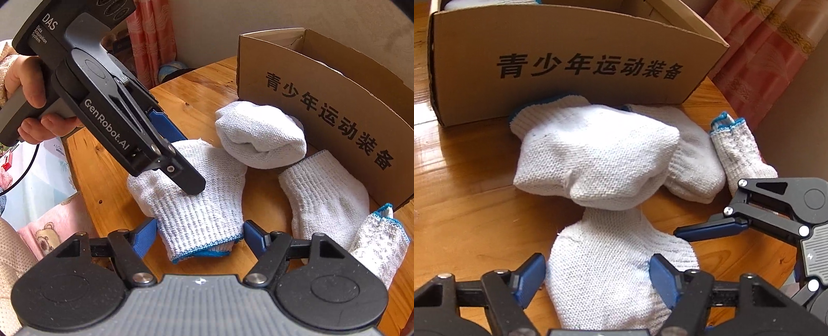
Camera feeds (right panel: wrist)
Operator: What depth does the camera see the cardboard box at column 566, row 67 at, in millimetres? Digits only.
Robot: 200
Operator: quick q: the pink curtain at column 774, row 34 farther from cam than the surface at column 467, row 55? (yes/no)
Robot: yes
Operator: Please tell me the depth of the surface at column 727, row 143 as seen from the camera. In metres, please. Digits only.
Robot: 0.237
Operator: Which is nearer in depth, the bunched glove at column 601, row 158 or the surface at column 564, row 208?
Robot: bunched glove at column 601, row 158
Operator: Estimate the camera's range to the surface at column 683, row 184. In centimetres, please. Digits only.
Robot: 23.1
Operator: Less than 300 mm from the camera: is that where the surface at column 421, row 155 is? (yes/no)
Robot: yes
